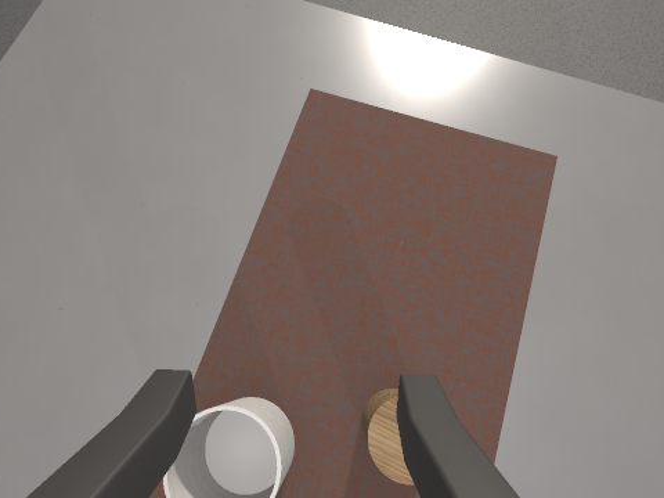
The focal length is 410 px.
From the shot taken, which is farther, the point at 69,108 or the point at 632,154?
the point at 69,108

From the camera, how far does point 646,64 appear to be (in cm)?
120.3

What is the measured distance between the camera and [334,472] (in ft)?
1.211

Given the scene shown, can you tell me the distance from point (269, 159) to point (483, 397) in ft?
1.065

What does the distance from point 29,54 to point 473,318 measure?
1.954ft

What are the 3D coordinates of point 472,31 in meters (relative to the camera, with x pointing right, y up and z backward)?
(0.426, 0.659, -1.247)

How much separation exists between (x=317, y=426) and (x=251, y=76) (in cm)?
38.9

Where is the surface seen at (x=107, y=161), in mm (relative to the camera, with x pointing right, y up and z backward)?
(-249, 97, -459)

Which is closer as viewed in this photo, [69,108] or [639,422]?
[639,422]

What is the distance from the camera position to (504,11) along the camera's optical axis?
126.4 cm

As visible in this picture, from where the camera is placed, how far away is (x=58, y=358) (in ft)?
1.317

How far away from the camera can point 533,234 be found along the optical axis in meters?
0.425

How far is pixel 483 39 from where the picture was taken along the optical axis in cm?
123.8

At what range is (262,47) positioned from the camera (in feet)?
1.628

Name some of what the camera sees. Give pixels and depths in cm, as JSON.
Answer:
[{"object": "mug", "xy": [233, 453], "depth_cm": 37.1}]

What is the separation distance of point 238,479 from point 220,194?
27.7cm

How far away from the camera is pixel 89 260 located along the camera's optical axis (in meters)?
0.428
